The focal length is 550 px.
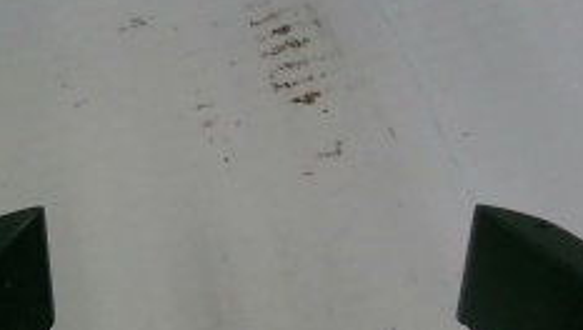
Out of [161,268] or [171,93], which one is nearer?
[161,268]

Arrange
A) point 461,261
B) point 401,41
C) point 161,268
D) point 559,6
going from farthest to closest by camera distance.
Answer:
point 559,6 > point 401,41 > point 461,261 > point 161,268

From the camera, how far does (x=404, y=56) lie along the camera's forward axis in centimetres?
31.4

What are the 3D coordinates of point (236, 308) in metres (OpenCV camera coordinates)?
(-0.025, 0.065, 0.239)

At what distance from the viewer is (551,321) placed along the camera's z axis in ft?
0.277

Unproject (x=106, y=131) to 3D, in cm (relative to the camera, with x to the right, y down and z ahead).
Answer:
(-9.4, -1.7, 26.7)

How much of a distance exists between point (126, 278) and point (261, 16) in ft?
0.538

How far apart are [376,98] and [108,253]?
0.521 feet

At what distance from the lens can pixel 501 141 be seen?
0.299 metres

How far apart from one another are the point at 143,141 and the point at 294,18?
0.112 meters

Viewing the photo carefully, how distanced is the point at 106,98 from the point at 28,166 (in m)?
0.053

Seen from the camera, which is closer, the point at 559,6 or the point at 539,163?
the point at 539,163

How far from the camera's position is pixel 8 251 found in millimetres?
77

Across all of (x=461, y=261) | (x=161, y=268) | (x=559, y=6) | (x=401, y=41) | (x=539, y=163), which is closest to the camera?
(x=161, y=268)

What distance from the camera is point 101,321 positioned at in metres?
0.227

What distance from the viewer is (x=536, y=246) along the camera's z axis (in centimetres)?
8.8

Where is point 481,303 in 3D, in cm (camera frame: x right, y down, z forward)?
(3.3, 2.5, 10.0)

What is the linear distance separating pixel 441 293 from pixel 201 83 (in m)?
0.157

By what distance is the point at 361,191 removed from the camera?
0.900ft

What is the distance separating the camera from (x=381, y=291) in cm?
25.4

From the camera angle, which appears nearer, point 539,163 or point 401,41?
point 539,163

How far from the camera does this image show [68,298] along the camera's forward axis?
0.749ft

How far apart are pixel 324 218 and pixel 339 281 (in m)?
0.031
